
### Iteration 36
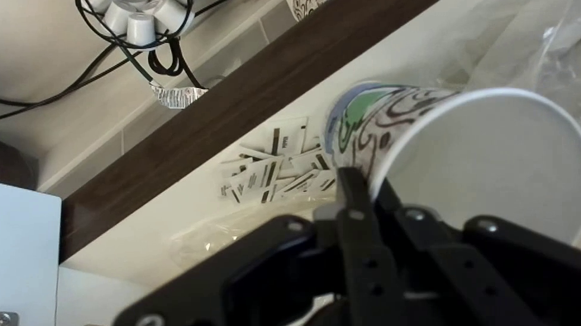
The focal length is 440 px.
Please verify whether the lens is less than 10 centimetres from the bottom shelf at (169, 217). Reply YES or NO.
NO
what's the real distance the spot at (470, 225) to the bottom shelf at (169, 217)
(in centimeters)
about 23.5 centimetres
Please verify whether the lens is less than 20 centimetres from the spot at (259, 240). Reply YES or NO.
YES
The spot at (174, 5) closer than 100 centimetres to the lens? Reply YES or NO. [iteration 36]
YES
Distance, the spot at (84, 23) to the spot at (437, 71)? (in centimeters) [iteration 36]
about 81.2 centimetres

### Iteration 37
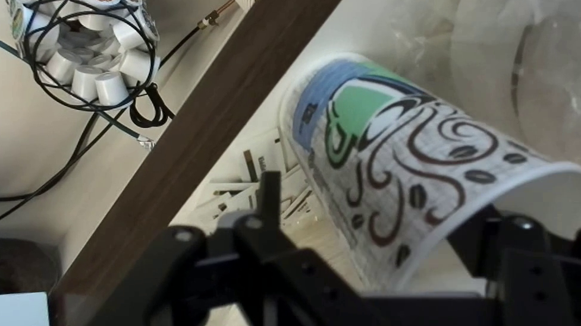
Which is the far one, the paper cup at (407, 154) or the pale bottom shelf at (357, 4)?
the pale bottom shelf
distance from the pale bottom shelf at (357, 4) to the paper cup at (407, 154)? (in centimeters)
about 8.5 centimetres
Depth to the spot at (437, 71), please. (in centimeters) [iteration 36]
about 25.6 centimetres
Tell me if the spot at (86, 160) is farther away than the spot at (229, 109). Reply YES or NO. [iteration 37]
YES

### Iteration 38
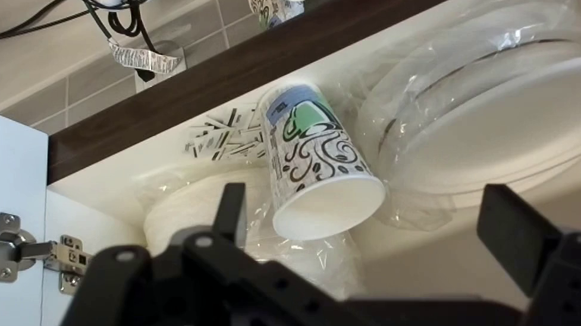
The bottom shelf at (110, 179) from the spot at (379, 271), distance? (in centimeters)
about 35.6 centimetres
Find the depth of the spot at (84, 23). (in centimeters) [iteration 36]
about 85.5 centimetres
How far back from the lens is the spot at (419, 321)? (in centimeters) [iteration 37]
about 9.0 centimetres
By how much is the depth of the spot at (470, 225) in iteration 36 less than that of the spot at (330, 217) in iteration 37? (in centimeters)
5.1 centimetres
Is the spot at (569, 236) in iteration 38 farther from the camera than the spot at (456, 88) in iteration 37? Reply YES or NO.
NO
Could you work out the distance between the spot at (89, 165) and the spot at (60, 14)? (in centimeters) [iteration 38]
about 73.0 centimetres
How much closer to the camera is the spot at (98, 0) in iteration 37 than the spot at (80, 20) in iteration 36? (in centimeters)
32.5 centimetres
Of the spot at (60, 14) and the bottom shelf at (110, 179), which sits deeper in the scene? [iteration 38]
the spot at (60, 14)
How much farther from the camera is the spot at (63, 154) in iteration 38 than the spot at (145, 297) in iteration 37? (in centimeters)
32.3 centimetres
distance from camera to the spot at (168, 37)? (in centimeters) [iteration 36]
about 65.1 centimetres
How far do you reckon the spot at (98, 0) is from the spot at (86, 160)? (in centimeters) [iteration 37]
about 50.6 centimetres
